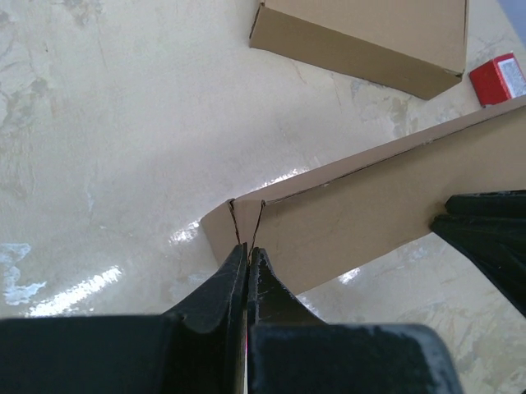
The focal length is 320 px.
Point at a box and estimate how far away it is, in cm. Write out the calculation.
Location: (404, 45)
Edge pixels: (265, 49), (465, 49)
Size in pixels = 465 - 265 = 200 px
Real size ≈ 24.7 cm
Depth = focal length · real size / size in pixels = 320 · 24.7 / 200 = 39.5 cm
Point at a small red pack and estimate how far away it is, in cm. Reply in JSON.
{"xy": [497, 81], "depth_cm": 43.6}
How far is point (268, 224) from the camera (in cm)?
17.3
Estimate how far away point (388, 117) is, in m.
0.425
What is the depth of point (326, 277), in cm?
17.9
